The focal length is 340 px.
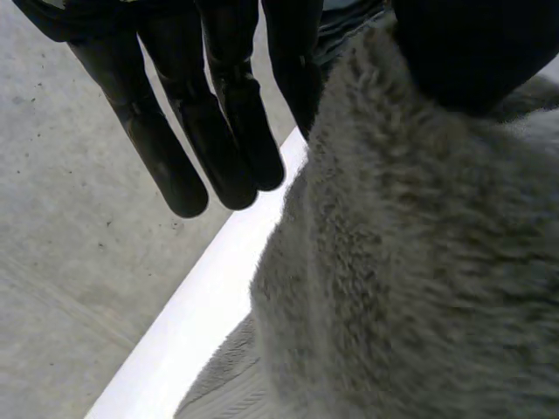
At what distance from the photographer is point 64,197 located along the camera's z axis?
56.5cm

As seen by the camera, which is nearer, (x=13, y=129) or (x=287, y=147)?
(x=13, y=129)

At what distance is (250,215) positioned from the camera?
0.61 metres

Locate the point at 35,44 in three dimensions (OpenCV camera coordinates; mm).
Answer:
(-424, -292, 589)

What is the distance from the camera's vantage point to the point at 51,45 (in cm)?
60.4

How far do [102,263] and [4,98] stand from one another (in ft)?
1.01

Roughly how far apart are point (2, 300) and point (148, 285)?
8.11 inches

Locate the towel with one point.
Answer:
(420, 261)

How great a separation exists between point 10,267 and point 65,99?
0.29 m

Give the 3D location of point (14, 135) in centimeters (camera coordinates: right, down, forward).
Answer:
(-42.5, -12.3, 54.3)

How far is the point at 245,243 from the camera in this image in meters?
0.51

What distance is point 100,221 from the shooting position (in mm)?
590

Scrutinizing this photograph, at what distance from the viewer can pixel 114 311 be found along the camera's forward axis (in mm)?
572

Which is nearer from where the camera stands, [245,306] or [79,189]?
[245,306]

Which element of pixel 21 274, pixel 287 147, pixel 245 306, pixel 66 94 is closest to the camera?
pixel 245 306

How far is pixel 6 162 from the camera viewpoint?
53.0 cm

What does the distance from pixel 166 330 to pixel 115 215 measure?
231 mm

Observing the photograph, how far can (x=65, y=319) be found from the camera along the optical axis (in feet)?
1.74
